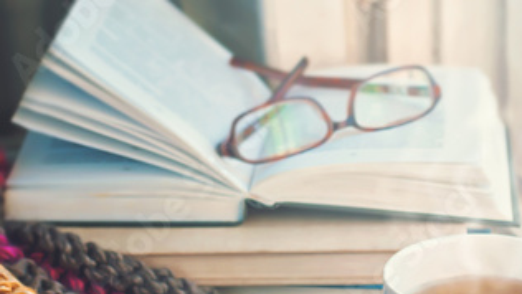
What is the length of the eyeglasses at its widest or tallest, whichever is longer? Roughly 12.4 centimeters.
